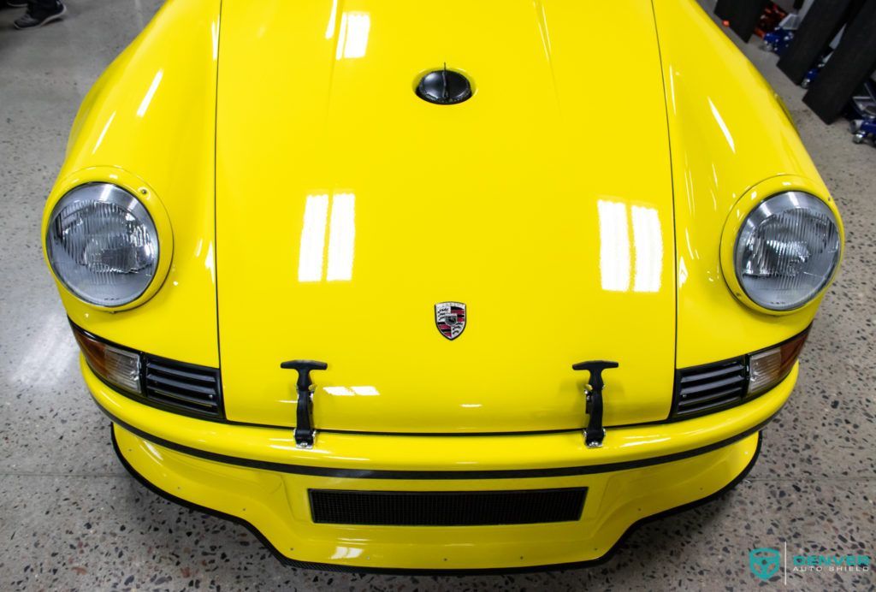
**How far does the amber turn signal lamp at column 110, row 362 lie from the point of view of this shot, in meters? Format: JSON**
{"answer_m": 1.807}

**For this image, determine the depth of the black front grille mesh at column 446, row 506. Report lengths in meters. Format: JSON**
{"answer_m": 1.857}

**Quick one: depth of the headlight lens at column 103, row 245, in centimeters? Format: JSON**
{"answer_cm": 175.4}

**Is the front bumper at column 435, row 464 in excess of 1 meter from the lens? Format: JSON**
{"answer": true}

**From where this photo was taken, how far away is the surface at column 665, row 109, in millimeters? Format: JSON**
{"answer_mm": 2024}

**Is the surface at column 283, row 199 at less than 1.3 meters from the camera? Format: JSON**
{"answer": false}

